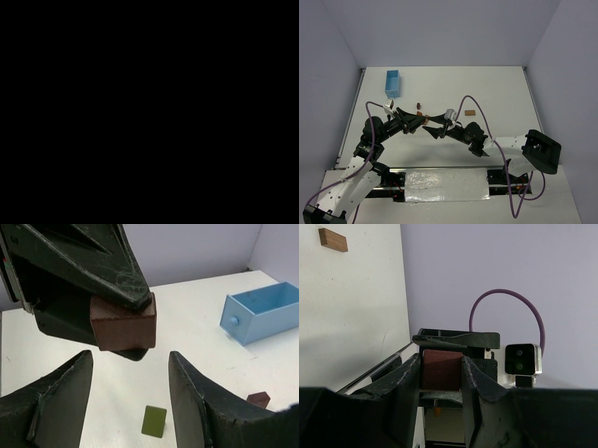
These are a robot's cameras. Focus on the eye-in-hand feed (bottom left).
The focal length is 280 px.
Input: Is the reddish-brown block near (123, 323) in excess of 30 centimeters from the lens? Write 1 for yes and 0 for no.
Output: 0
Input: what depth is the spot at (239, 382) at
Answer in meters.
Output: That's 0.470 meters.
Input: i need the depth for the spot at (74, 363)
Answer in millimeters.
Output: It's about 120 millimeters away.
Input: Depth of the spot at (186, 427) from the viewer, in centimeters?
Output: 9.2 centimeters, roughly.
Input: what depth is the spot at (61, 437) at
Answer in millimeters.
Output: Somewhere near 97 millimeters.
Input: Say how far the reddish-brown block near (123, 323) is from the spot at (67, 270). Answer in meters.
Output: My estimate is 0.037 meters.
